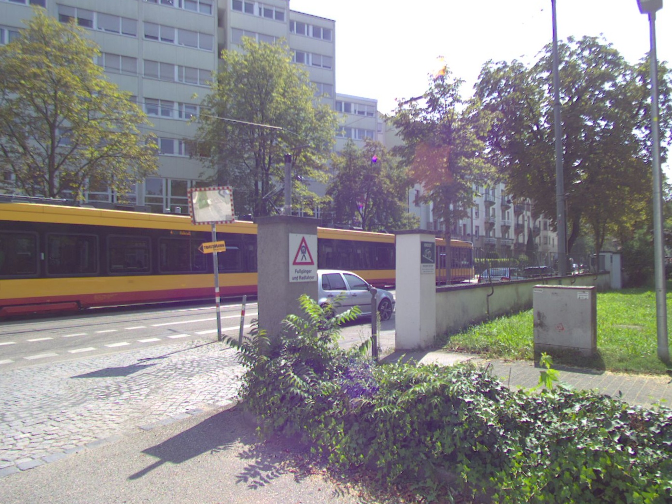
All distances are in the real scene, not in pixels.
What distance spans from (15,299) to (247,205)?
954cm

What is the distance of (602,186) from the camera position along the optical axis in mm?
30463

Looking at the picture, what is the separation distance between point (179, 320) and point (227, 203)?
244 inches

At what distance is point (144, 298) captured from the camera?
1641 cm

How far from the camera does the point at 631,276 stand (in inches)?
979

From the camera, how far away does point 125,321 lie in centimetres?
1379

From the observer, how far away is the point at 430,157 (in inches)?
708

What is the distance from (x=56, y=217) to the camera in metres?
14.3

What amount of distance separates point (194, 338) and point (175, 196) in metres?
32.1

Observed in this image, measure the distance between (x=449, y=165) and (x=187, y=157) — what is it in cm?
2510

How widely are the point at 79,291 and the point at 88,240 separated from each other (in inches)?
60.4

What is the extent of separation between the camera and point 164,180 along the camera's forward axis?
119 ft

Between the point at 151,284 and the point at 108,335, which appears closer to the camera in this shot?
the point at 108,335

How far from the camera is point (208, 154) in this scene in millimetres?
33661

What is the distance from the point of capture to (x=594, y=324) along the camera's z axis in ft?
21.2

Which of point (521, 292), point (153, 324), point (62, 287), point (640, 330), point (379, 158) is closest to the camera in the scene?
point (640, 330)

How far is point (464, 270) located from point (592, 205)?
21448mm

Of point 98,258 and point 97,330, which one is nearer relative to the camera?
point 97,330

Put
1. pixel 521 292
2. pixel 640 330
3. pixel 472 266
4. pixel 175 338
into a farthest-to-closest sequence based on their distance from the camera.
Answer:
pixel 521 292 > pixel 175 338 > pixel 472 266 > pixel 640 330

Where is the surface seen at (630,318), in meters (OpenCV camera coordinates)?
(6.33, 1.38, 10.24)

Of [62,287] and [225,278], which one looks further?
[225,278]

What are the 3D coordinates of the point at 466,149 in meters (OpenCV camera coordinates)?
(4.74, -3.60, 17.31)

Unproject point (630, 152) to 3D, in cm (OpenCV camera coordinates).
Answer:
(1543, -507, 2502)
